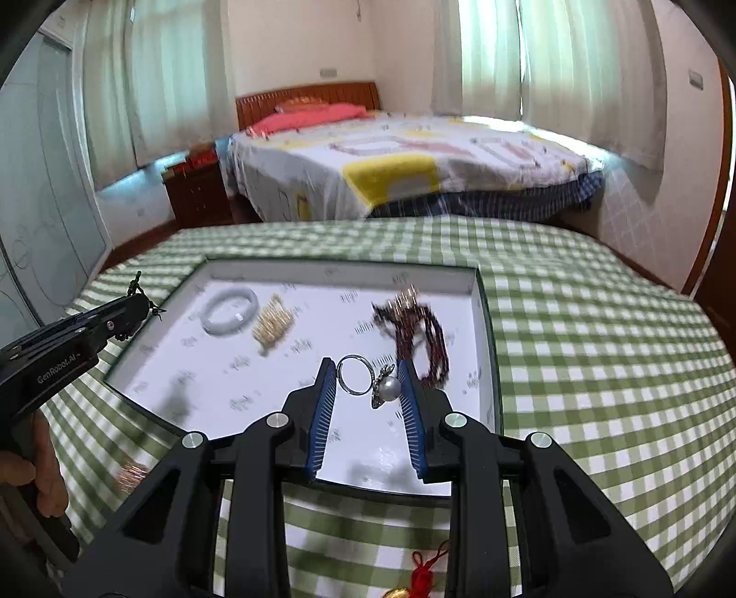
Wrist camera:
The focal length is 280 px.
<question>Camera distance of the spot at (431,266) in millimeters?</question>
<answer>Approximately 274 mm</answer>
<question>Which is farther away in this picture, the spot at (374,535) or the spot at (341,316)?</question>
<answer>The spot at (341,316)</answer>
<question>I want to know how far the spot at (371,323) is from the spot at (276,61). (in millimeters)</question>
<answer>Approximately 2700 mm</answer>
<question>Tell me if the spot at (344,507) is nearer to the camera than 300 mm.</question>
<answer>Yes</answer>
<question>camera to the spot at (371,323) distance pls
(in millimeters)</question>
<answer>Approximately 260 mm</answer>
